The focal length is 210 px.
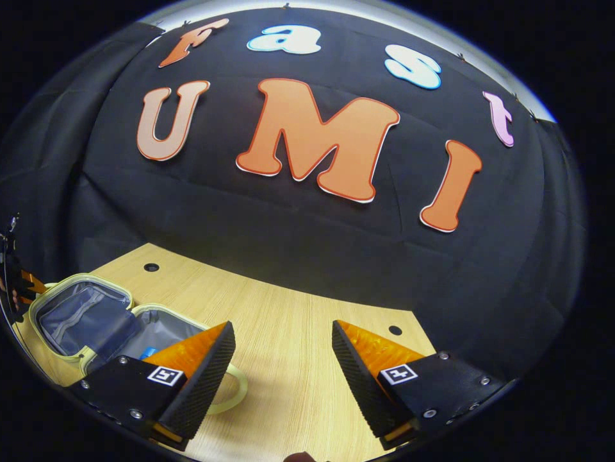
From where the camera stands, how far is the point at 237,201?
1.796ft

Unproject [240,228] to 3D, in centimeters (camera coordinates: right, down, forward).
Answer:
(-19.0, -1.0, 58.4)

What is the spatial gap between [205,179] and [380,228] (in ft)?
1.659

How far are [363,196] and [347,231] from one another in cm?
11.5

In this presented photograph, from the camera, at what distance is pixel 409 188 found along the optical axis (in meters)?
0.507

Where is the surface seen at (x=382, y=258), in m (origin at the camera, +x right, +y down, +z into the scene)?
(0.227, 0.085, 0.599)

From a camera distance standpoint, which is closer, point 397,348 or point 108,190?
point 397,348

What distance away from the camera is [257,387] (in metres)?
0.289

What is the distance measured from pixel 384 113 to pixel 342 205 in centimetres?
30.5

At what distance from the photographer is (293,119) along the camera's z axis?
45.4 centimetres

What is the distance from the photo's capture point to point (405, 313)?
0.721 metres

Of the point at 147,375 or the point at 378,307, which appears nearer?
the point at 147,375

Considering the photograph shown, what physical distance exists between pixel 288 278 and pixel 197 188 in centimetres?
41.6

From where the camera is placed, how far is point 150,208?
514 mm

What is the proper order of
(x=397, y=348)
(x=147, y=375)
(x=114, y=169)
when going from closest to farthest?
(x=147, y=375), (x=397, y=348), (x=114, y=169)

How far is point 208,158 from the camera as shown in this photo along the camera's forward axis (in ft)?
1.632

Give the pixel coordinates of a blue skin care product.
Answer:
[147,353]

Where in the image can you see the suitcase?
(83, 278)

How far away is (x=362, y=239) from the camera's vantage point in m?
0.577
